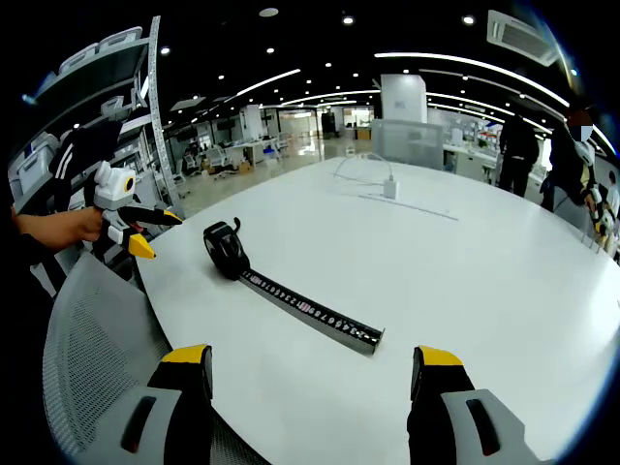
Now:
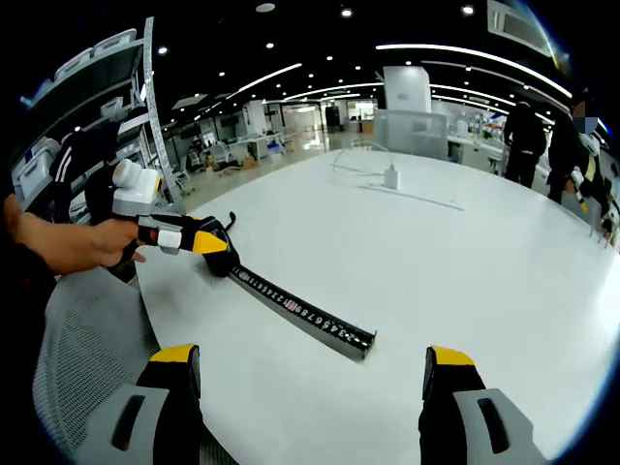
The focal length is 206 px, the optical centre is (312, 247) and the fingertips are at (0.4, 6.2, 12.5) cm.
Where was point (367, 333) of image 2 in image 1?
[376, 330]
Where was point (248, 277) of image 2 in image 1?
[260, 281]
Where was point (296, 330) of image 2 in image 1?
[309, 329]
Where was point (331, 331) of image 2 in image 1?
[343, 330]
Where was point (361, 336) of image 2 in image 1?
[370, 333]
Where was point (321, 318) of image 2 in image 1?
[333, 318]
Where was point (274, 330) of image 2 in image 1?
[286, 330]
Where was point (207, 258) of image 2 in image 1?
[217, 262]
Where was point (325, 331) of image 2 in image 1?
[338, 330]
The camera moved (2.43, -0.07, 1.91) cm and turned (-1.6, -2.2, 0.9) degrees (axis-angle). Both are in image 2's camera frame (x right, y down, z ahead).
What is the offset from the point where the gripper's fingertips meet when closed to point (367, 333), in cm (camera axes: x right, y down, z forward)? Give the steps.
Match in image 1: (376, 330)
Lens distortion: too large to triangulate
Depth: about 18.6 cm
Right of the camera: about 5.5 cm
Down from the camera: about 8.5 cm
Offset = (right, down, depth) - fingertips = (5.5, 8.5, 18.6) - (0.4, 6.2, 12.5) = (5.1, 2.3, 6.1) cm
Is that point where the fingertips would close? no
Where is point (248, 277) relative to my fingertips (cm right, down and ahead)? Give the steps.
Match in image 1: (260, 281)
Lens distortion: small
Without the rotation = (260, 281) rotated by (1.6, 2.2, -0.9) degrees = (269, 276)
Parallax in x = 269 - 248 = 21 px
Pixels from centre = 269 - 312 = -43 px
Depth = (focal length * move right - pixels from centre * move ahead) / parallax = (206 * 2.43 - (-43) * 1.91) / 21 = (500.58 - (-82.13)) / 21 = 582.71 / 21 = 27.7 cm
Right of the camera: about -9.0 cm
Down from the camera: about 4.2 cm
Offset = (right, down, depth) - fingertips = (-9.0, 4.2, 27.7) - (0.4, 6.2, 12.5) = (-9.4, -2.0, 15.2) cm
Is that point where the fingertips would close? no
